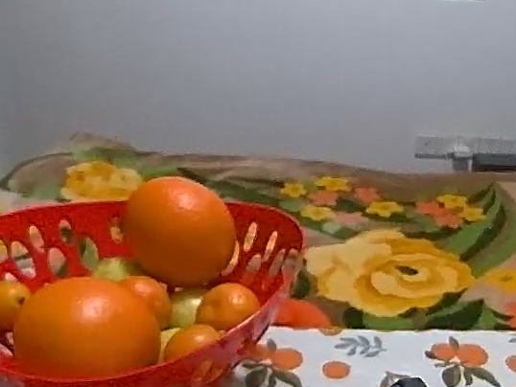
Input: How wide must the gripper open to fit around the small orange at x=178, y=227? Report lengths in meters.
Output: It's about 0.082 m across.
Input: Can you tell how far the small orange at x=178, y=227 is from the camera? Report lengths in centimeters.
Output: That's 41.1 cm.
